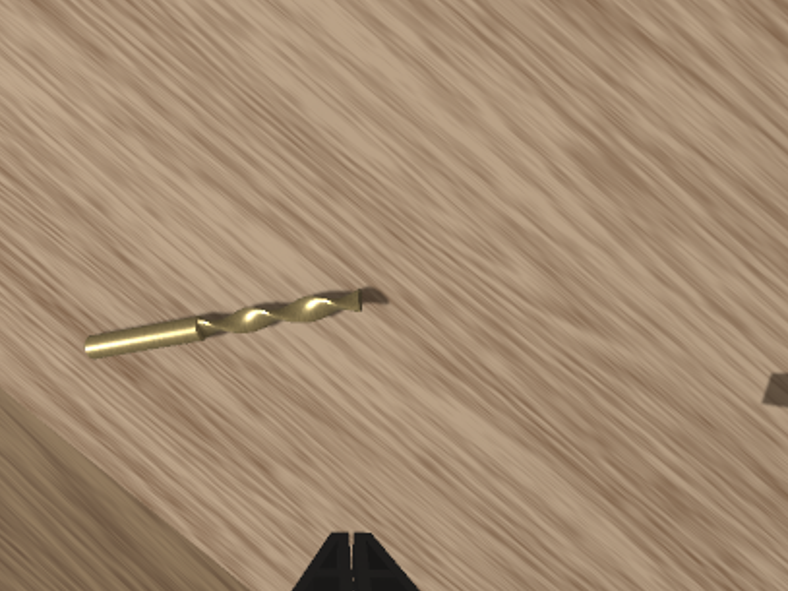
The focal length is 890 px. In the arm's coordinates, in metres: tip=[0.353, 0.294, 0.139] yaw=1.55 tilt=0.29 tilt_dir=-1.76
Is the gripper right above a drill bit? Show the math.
Drill bit: pixel (210, 328)
Where the gripper would land: (419, 385)
Error right in the image ≈ -0.055 m
Error up in the image ≈ 0.011 m
Image right, in the arm's axes = (cos(yaw), sin(yaw)) = (cos(1.55), sin(1.55)) = (0.021, 1.000)
Image up, in the arm's axes = (-sin(yaw), cos(yaw)) = (-1.000, 0.021)
Move = error right · image right + error up · image up = -0.055 · (0.021, 1.000) + 0.011 · (-1.000, 0.021) = (-0.012, -0.055) m
Target = tip + move = (0.353, 0.294) + (-0.012, -0.055) = (0.341, 0.239) m
Distance to move = √((-0.012)² + (-0.055)²) = 0.056 m
Lined up (within 0.02 m)? 0.056 ≥ 0.02, so no
